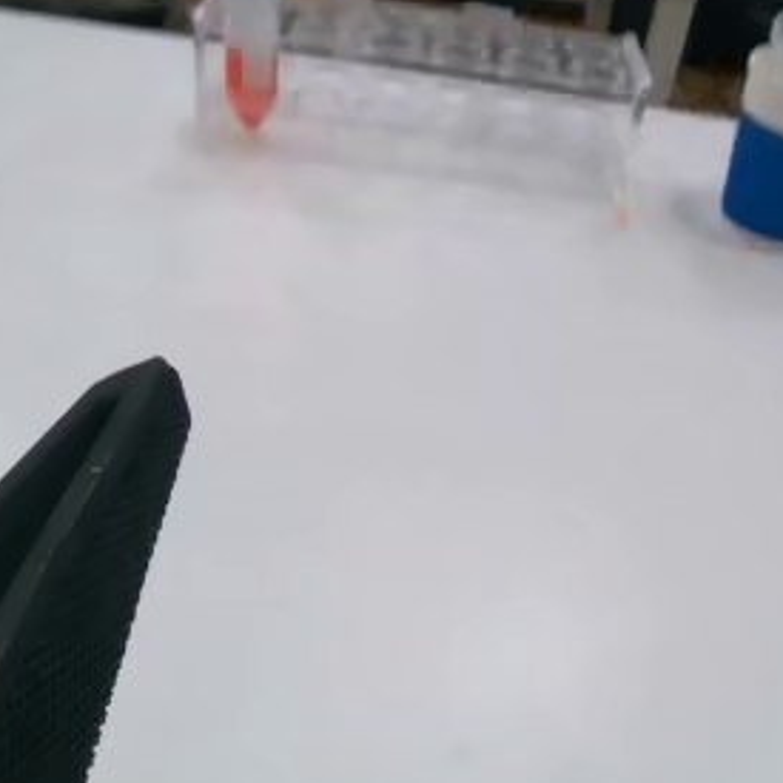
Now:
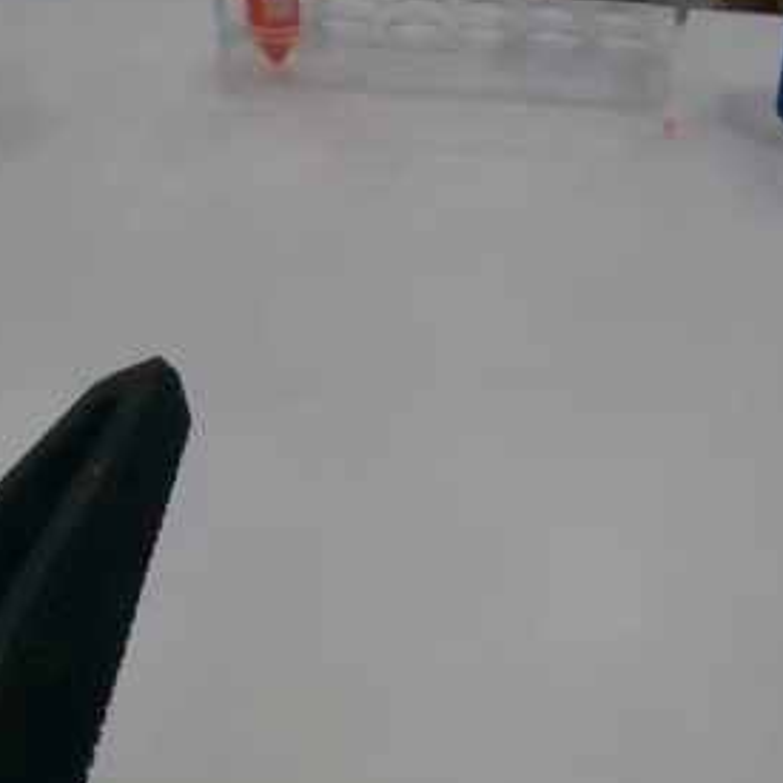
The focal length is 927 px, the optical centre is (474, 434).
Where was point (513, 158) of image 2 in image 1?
[474, 235]
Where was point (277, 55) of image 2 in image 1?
[252, 120]
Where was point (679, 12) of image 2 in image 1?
[635, 112]
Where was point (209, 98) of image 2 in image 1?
[183, 156]
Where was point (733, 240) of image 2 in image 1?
[676, 327]
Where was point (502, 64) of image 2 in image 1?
[468, 145]
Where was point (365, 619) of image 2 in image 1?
[314, 671]
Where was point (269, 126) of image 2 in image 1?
[240, 188]
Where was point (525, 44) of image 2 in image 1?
[490, 129]
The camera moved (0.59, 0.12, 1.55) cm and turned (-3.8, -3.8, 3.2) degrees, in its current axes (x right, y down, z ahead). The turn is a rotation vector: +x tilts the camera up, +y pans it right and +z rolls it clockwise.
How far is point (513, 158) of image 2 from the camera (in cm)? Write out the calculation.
Match in image 1: (474, 235)
Lens distortion: small
Without the rotation = (474, 235) rotated by (3.8, 3.8, -3.2) degrees = (523, 168)
Parallax in x = 523 - 513 = 10 px
Pixels from centre = 523 - 474 = 49 px
Depth = (focal length · move right - pixels from centre · move ahead) / parallax = (927 · 0.59 - 49 · 1.55) / 10 = (546.93 - 75.95) / 10 = 470.98 / 10 = 47.1 cm
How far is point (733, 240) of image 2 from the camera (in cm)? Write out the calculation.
Match in image 1: (676, 327)
Lens distortion: small
Without the rotation = (676, 327) rotated by (3.8, 3.8, -3.2) degrees = (736, 249)
Parallax in y = 249 - 240 = 9 px, too small to triangulate
Depth ≈ 42.2 cm
